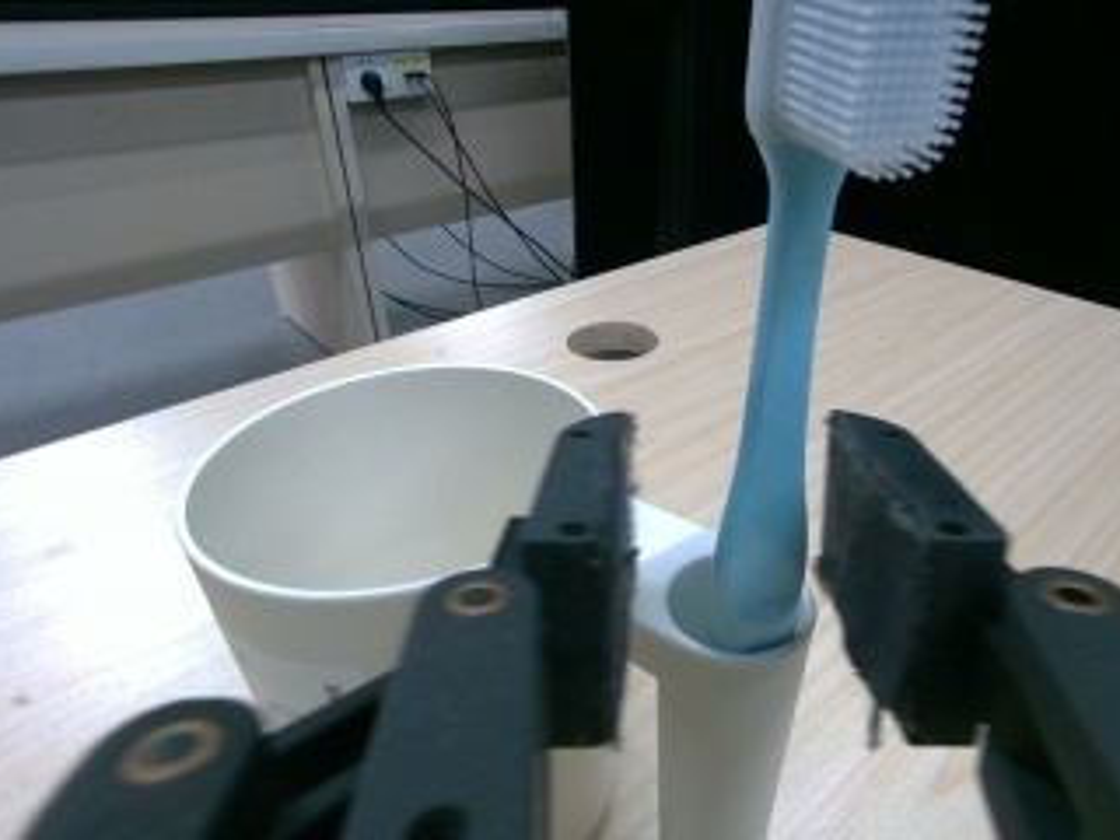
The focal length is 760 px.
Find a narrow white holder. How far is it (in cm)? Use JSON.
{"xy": [726, 691], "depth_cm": 10.2}
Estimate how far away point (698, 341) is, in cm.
41.1
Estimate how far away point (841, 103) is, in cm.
7.2
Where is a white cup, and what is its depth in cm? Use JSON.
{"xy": [351, 498], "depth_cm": 17.0}
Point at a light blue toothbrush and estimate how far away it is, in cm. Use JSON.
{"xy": [862, 61], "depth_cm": 7.0}
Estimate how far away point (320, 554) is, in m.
0.167
